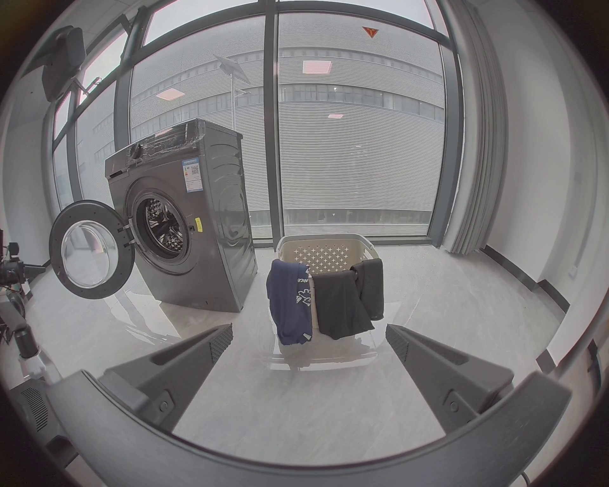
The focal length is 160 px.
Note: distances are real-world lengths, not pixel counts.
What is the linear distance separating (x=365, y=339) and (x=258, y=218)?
3.719 feet

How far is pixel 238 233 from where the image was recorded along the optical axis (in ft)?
2.52

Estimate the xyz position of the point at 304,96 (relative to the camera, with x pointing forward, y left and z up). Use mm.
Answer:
(939, 1, 1051)

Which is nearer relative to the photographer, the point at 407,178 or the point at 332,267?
the point at 332,267

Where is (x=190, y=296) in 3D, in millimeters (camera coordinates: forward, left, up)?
(710, 577, -267)

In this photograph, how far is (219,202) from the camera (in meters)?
0.57

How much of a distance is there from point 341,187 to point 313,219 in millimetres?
347

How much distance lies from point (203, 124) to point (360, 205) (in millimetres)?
1212

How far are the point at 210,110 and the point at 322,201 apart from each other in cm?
113.7

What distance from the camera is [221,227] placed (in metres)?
0.60

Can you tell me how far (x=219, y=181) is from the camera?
0.57 metres

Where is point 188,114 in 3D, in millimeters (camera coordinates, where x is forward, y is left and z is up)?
(908, 903, 1004)

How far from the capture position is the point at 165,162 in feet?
1.39

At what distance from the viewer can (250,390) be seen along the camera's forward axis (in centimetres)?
44.0

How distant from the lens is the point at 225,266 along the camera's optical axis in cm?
63.3

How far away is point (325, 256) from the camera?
79.2 centimetres

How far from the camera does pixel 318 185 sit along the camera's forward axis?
124.7cm

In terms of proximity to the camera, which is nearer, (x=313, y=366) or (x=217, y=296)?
(x=313, y=366)

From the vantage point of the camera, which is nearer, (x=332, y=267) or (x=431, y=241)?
(x=332, y=267)

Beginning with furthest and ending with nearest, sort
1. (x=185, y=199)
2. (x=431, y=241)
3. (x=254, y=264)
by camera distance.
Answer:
1. (x=431, y=241)
2. (x=254, y=264)
3. (x=185, y=199)

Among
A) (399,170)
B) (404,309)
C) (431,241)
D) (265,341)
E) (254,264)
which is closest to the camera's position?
(265,341)

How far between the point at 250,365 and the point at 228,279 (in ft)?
1.18

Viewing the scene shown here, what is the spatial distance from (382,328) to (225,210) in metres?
0.86
